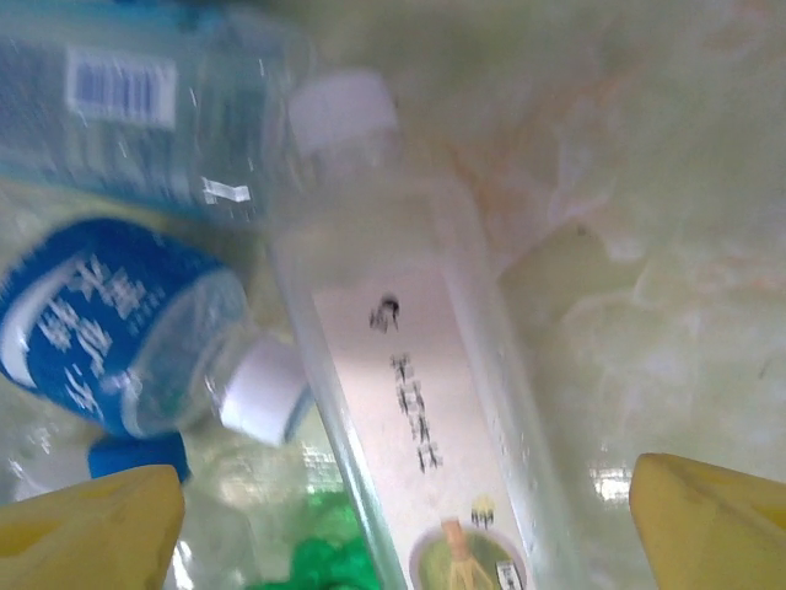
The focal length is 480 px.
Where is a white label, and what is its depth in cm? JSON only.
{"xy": [391, 328], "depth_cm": 11.8}
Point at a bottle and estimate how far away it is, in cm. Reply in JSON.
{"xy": [415, 371], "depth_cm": 11.9}
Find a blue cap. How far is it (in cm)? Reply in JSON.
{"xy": [113, 455], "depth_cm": 16.4}
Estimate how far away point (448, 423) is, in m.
0.119
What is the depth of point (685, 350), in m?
0.158
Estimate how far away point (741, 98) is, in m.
0.145
